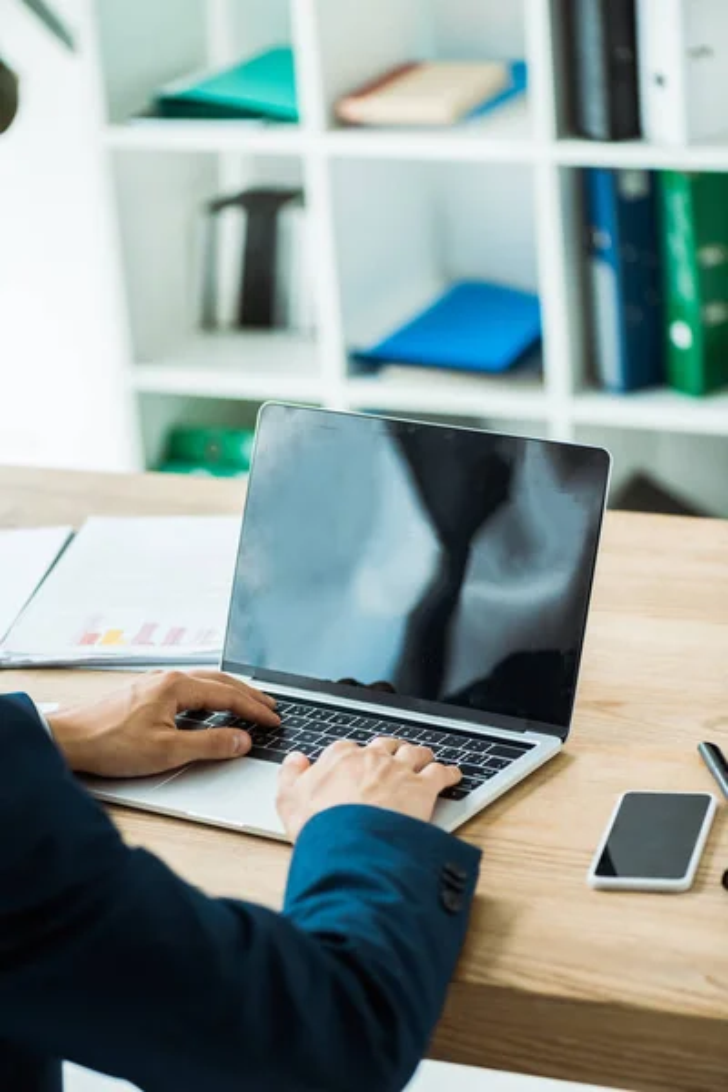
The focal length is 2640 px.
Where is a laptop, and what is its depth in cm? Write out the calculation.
Position in the image: (401, 605)
Endpoints: (164, 812), (597, 448)
Apparent span = sqrt((597 - 164)^2 + (812 - 448)^2) = 566 px
True span ≈ 44.2 cm
Distance from the camera = focal length * true span / apparent span = 2640 * 44.2 / 566 = 206.2 cm
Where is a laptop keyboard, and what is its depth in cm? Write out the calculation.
Position in the image: (359, 728)
Endpoints: (177, 717), (519, 758)
Apparent span = sqrt((519 - 177)^2 + (758 - 717)^2) = 344 px
True span ≈ 26.6 cm
Distance from the camera = focal length * true span / apparent span = 2640 * 26.6 / 344 = 204.1 cm
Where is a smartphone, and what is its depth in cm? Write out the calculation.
Position in the image: (654, 841)
Endpoints: (590, 885), (714, 798)
Apparent span = sqrt((714 - 590)^2 + (885 - 798)^2) = 151 px
True span ≈ 11.0 cm
Distance from the camera = focal length * true span / apparent span = 2640 * 11.0 / 151 = 192.3 cm
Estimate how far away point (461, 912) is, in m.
1.83
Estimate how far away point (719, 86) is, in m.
2.98
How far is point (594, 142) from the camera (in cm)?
304.7
